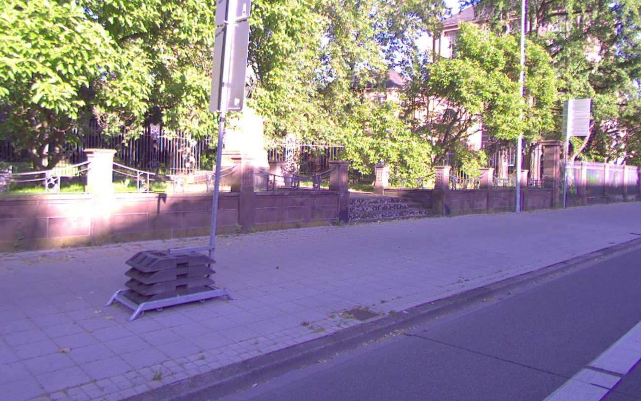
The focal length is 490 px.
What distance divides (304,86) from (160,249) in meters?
28.5

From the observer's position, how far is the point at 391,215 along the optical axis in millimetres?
13559

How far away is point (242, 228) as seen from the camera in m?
9.70

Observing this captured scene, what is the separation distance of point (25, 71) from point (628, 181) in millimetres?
32645

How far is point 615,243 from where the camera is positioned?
11.4m

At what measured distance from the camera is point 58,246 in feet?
23.4

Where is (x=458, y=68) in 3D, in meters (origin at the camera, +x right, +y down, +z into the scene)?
(4.90, -4.57, 18.29)

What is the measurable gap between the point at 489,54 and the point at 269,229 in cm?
1263

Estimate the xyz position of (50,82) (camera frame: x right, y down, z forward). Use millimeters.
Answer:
(-3263, -1363, 5576)

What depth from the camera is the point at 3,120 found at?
8891 millimetres

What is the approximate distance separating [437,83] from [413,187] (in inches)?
207

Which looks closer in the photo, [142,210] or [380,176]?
[142,210]

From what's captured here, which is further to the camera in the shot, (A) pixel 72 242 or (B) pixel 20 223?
(A) pixel 72 242

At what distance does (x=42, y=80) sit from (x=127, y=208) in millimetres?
2818

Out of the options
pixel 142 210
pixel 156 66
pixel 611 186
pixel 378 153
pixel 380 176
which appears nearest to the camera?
pixel 142 210

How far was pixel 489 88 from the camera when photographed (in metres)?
17.5

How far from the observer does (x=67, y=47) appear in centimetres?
545

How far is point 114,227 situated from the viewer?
7.73 meters

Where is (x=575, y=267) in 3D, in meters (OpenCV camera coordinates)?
(4.06, 1.03, 8.60)

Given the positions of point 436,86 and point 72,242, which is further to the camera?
point 436,86

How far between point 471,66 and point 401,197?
596cm

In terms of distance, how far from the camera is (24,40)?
5441 mm

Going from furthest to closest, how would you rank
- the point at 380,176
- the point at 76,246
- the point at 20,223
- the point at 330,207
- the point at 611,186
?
the point at 611,186 → the point at 380,176 → the point at 330,207 → the point at 76,246 → the point at 20,223
